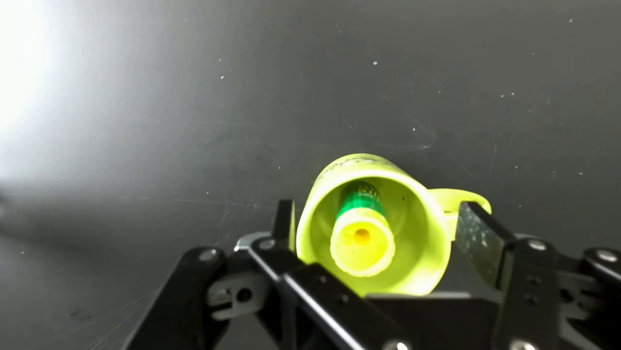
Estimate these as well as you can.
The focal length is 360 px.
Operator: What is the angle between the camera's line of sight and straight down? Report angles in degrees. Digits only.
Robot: 10
